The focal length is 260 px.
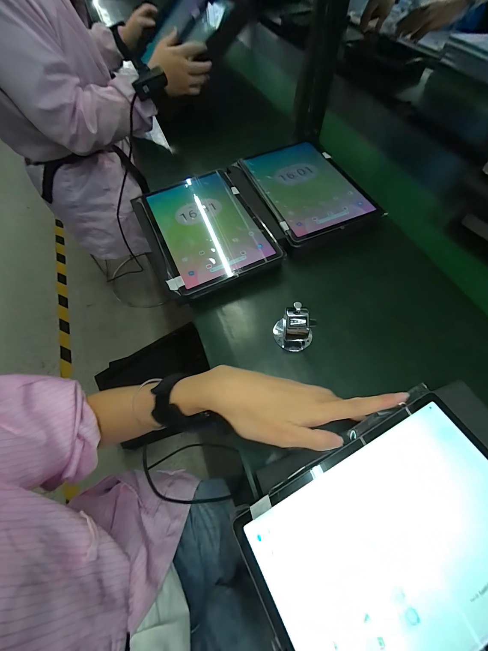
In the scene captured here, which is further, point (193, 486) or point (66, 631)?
point (193, 486)

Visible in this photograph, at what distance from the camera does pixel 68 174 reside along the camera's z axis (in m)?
0.766

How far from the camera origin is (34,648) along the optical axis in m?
0.163

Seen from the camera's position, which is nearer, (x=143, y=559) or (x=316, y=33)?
(x=143, y=559)

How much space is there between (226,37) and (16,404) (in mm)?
870

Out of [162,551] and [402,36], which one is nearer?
[162,551]

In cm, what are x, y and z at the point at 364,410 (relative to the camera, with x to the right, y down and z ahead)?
(11.2, 7.9, 24.2)

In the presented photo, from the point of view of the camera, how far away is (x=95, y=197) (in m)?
0.786

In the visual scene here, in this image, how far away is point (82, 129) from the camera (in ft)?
1.949

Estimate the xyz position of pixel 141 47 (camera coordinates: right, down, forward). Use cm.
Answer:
(-35.9, -97.4, 91.7)

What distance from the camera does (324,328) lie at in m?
0.417

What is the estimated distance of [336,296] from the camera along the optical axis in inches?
16.34

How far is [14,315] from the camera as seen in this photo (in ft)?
5.002

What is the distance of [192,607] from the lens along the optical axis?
1.153 ft

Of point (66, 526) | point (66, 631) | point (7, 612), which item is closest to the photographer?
point (7, 612)

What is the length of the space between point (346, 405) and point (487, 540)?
16.1 centimetres

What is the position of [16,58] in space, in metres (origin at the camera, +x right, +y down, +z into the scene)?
(-0.448, -0.525, 0.514)

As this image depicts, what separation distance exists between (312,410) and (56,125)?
799 mm

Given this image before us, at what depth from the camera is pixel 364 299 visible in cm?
40.6

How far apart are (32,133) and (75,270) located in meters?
1.012

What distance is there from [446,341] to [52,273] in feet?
6.180

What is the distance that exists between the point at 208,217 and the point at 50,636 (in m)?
0.493

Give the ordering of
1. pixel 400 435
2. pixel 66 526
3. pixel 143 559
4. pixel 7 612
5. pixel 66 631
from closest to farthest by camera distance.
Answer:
pixel 7 612 → pixel 66 631 → pixel 66 526 → pixel 400 435 → pixel 143 559
